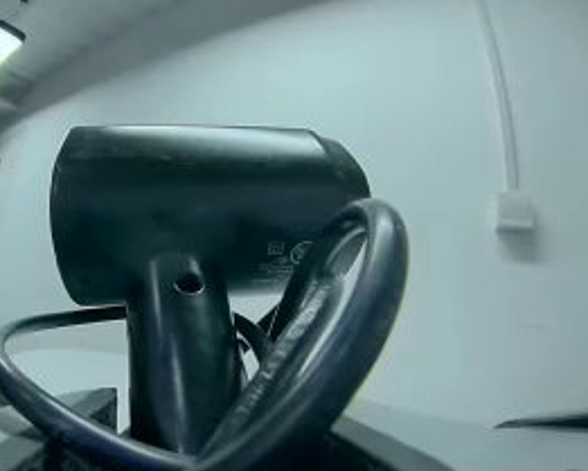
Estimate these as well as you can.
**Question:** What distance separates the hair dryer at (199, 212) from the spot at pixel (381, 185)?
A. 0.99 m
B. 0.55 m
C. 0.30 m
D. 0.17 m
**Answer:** A

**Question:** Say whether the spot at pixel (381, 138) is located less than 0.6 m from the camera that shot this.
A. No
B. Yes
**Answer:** A

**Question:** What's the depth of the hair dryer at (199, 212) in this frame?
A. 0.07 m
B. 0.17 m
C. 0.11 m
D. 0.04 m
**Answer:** C

